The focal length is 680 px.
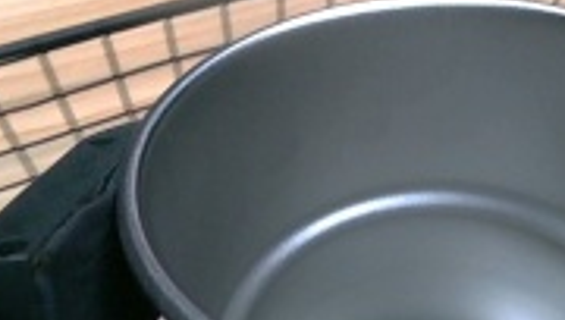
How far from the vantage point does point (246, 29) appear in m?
0.248

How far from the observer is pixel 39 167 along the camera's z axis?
0.708ft

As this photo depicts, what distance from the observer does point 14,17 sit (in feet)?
0.825

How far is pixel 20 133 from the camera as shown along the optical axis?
0.734 feet

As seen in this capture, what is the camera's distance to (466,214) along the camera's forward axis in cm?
12.1

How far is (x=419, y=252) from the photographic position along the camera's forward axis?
12.4cm

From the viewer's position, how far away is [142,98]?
0.228 m

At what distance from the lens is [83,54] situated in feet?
0.792
